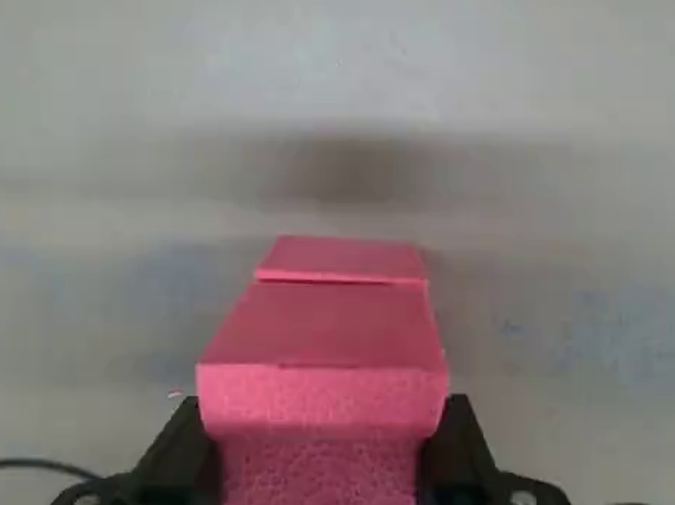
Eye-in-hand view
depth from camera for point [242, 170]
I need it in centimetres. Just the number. 25.1
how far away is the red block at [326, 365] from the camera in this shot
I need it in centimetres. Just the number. 11.7
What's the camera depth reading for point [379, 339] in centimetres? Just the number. 13.3
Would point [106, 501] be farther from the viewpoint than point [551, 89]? No.
